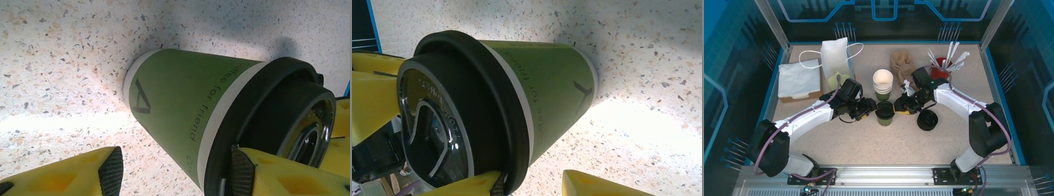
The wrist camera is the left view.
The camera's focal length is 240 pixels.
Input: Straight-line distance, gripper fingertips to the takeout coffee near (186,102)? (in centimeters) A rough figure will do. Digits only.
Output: 3
